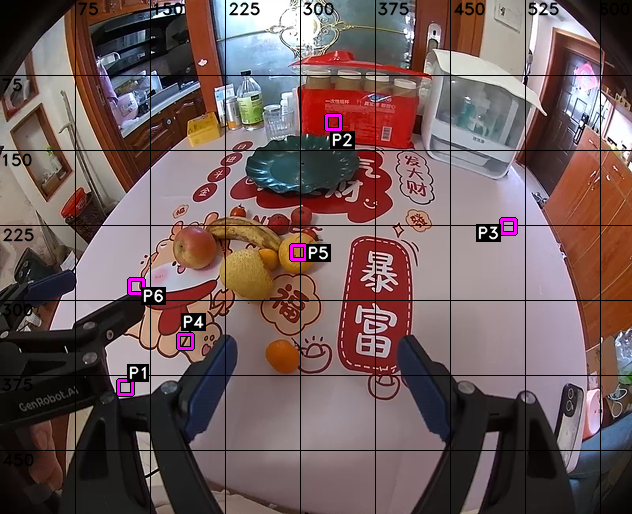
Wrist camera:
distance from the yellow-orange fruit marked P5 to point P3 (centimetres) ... 45.0
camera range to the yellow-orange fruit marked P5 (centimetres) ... 30.5
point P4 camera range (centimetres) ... 28.6
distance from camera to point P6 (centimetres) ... 33.6
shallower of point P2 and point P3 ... point P3
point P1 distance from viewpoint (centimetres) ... 24.2
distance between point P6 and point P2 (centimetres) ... 54.4
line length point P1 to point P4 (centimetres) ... 13.7
